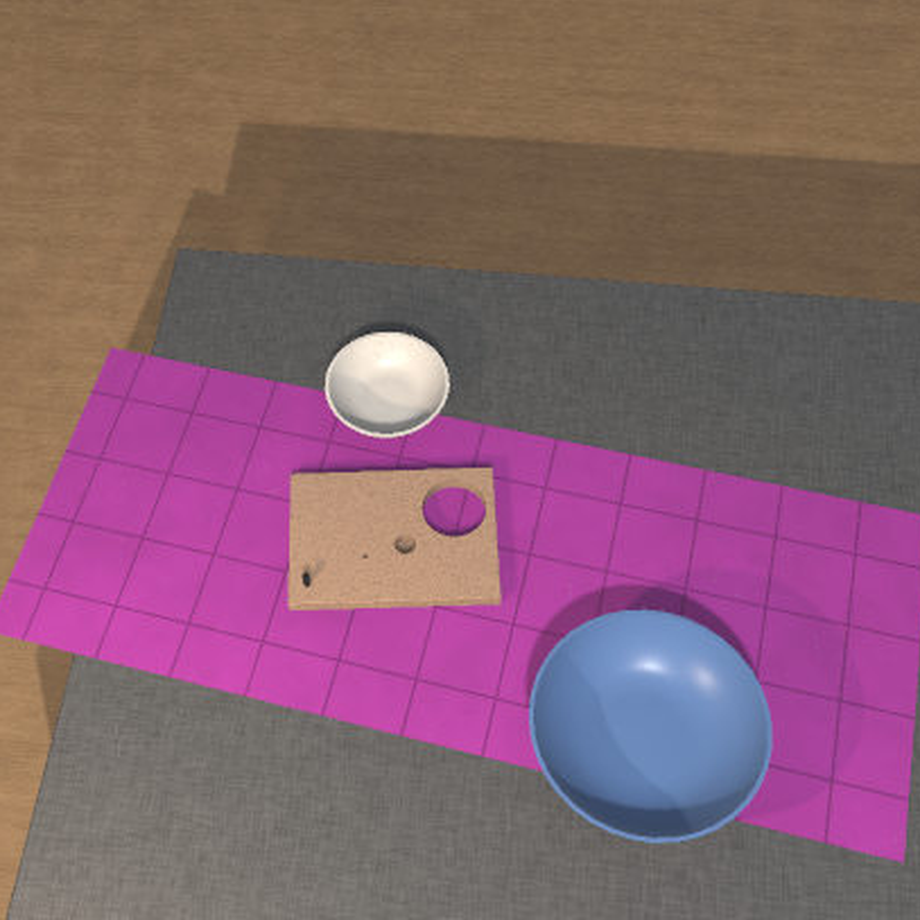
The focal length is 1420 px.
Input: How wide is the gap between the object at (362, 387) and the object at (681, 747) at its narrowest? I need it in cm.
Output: 20
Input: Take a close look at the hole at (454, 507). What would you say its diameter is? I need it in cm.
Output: 5
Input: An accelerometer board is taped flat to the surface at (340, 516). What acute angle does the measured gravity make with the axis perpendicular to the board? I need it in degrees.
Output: 0
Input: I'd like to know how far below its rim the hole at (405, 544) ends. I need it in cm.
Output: 1
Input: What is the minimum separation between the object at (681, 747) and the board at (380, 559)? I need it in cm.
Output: 7
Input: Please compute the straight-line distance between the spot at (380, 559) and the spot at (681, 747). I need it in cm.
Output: 25
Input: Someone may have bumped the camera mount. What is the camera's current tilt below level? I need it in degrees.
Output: 61
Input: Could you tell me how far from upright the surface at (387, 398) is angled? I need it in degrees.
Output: 90
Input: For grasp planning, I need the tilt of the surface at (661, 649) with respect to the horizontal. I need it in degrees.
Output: 44
